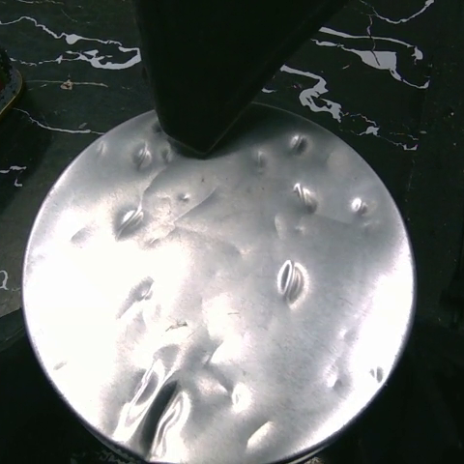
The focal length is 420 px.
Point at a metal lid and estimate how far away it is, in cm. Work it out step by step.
Location: (219, 275)
Edges: (23, 288), (414, 281)
Size in pixels = √((414 - 23)² + (288 - 281)²) = 391 px
Physical size ≈ 7.8 cm
Distance = focal length × physical size / size in pixels = 420 × 7.8 / 391 = 8.4 cm
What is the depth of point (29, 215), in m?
0.168
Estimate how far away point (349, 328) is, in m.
0.079
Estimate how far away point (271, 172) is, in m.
0.095
